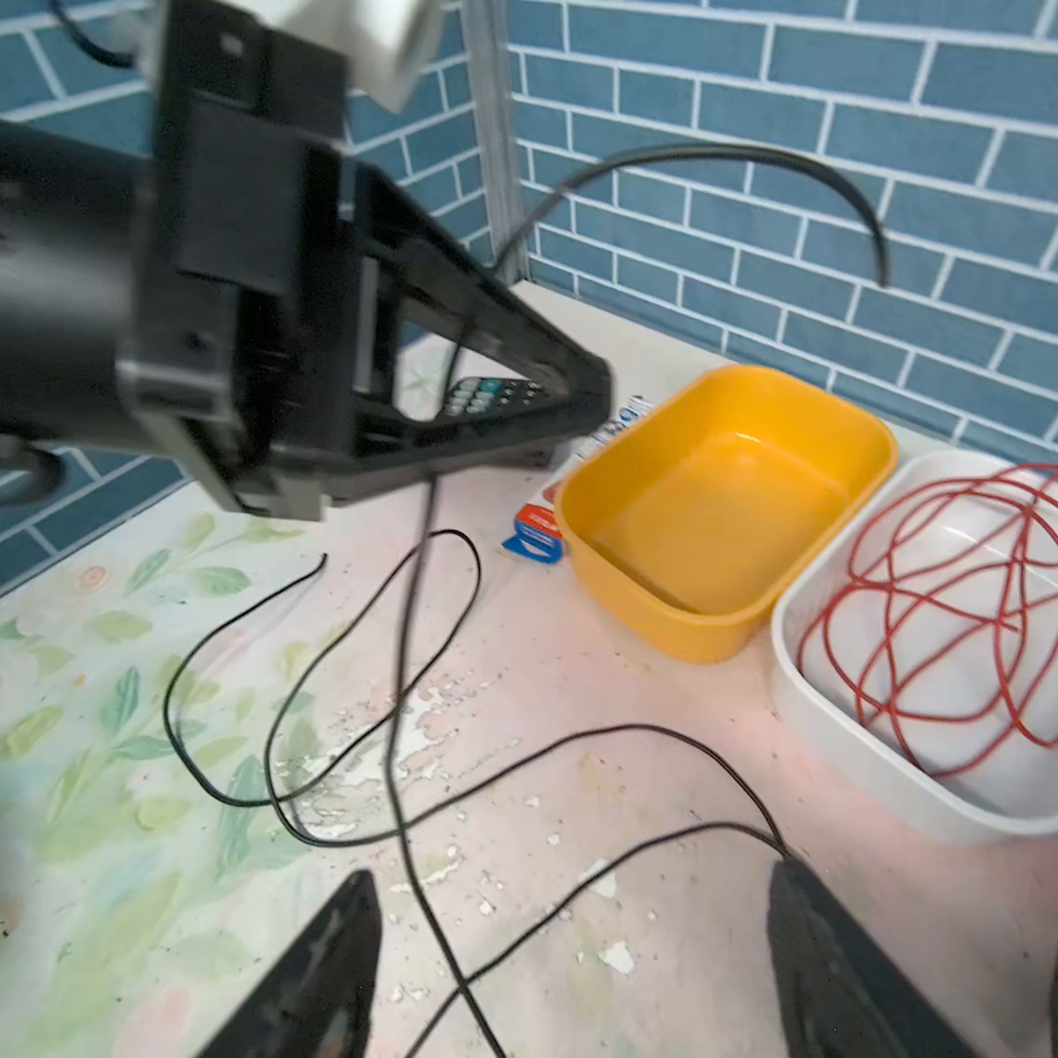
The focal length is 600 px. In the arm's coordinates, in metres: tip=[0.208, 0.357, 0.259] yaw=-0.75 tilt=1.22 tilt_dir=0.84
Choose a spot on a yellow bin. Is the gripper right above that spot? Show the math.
Yellow bin: pixel (696, 516)
Going straight down, the gripper lands: below the picture
Error right in the picture ≈ 0.099 m
Error up in the picture ≈ 0.324 m
Picture right, in the arm's axes = (cos(yaw), sin(yaw)) = (cos(-0.75), sin(-0.75)) = (0.732, -0.682)
Picture up, in the arm's axes = (-sin(yaw), cos(yaw)) = (0.682, 0.732)
Move = error right × picture right + error up × picture up = 0.099 × (0.732, -0.682) + 0.324 × (0.682, 0.732) = (0.293, 0.170) m
Target = tip + move = (0.208, 0.357) + (0.293, 0.170) = (0.501, 0.527) m
Distance to move = √(0.293² + 0.170²) = 0.339 m
Lined up (within 0.02 m)? 0.339 ≥ 0.02, so no
